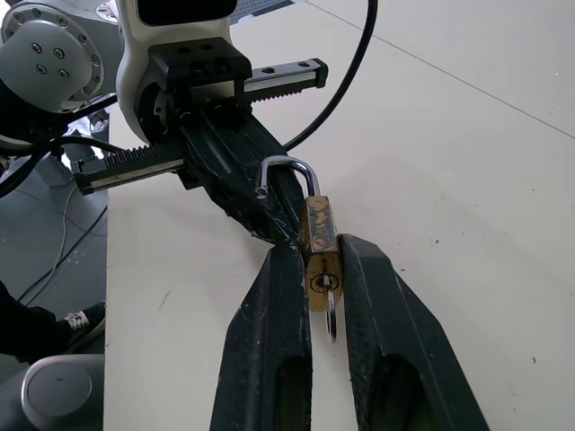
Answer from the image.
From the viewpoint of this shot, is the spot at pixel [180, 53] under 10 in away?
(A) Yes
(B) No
A
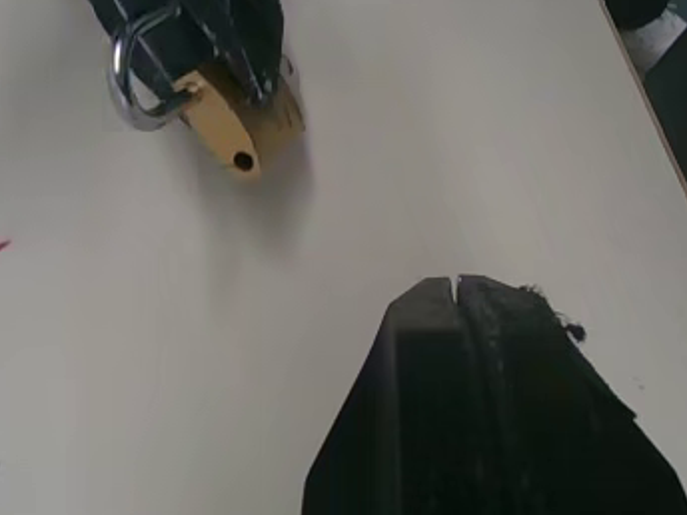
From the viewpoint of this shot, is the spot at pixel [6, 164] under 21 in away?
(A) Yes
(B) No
A
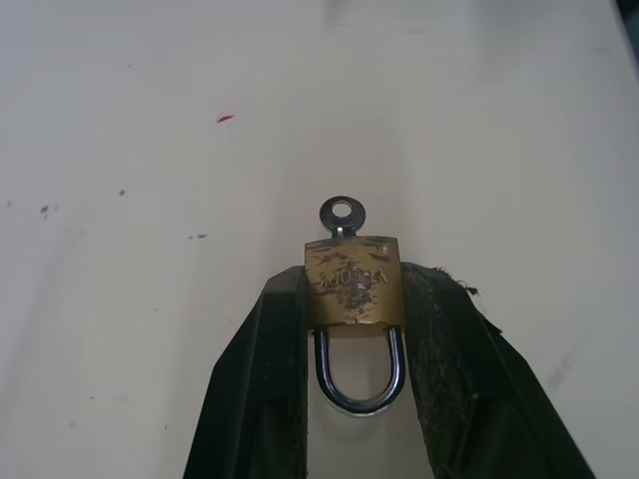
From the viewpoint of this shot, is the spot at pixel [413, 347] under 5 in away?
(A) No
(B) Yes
B
